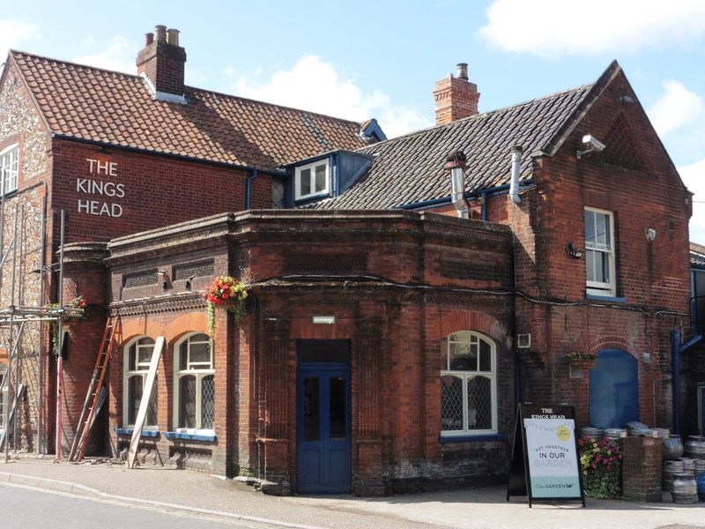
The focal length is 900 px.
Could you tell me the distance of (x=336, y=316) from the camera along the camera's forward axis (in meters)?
15.6

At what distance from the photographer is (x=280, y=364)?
50.6ft

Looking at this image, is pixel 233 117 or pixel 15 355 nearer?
pixel 15 355

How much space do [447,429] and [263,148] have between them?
11.7 meters

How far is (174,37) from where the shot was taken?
25656mm

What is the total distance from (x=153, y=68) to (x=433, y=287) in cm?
1288

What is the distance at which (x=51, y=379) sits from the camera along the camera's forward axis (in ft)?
66.9

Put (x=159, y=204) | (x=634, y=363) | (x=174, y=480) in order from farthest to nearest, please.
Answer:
1. (x=159, y=204)
2. (x=634, y=363)
3. (x=174, y=480)

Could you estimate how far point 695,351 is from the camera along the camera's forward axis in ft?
64.8

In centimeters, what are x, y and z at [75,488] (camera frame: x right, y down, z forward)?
(-457, 368, 1484)

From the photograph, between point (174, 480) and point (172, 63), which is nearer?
point (174, 480)

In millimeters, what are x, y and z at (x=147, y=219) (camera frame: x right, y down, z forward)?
(-5090, -1106, 22359)

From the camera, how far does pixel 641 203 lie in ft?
62.8

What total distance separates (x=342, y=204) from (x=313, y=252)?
621cm

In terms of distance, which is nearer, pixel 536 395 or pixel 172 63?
pixel 536 395

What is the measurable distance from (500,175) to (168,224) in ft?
29.5

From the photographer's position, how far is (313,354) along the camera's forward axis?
15.7 metres

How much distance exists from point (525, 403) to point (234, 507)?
17.1ft

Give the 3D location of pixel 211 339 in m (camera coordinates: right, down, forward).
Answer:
(-2.69, 1.42, 17.11)

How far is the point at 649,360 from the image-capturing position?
18.8 m

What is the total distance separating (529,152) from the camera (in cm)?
1812

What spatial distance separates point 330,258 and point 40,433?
891cm

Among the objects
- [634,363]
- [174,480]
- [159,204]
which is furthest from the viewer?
[159,204]
